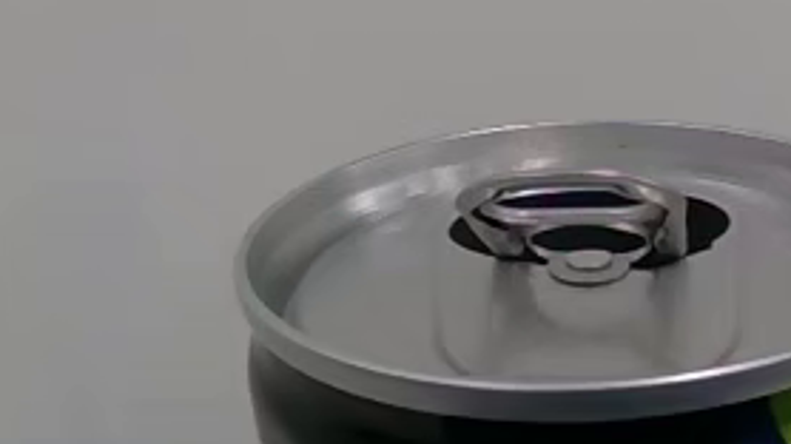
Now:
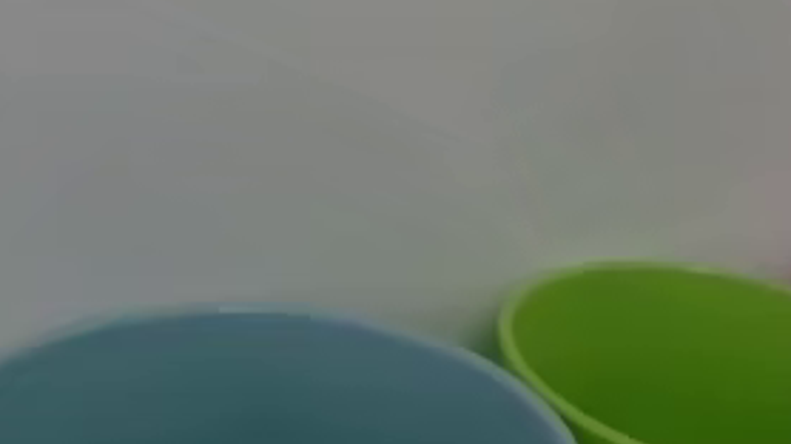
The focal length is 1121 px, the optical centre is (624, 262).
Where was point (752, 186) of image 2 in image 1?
out of view
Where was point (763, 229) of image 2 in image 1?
out of view
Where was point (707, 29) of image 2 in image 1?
out of view
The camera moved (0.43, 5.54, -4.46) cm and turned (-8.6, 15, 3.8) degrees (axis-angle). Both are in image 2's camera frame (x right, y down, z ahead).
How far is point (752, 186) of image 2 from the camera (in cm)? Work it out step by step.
In image 1: out of view, so can't triangulate
Depth ~ 48.6 cm
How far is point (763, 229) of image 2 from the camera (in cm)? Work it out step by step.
In image 1: out of view, so can't triangulate
Depth ~ 50.2 cm
